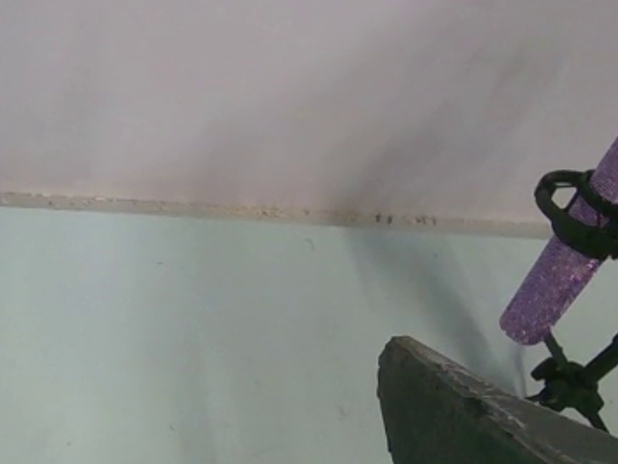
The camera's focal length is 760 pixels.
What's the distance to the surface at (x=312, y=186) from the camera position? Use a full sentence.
In this image, the depth of the surface at (x=312, y=186) is roughly 73.0 cm.
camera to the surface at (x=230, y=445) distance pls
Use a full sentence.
In this image, the depth of the surface at (x=230, y=445) is roughly 54.5 cm.
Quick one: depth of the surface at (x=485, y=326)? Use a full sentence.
The camera's distance to the surface at (x=485, y=326) comes out to 70.8 cm.
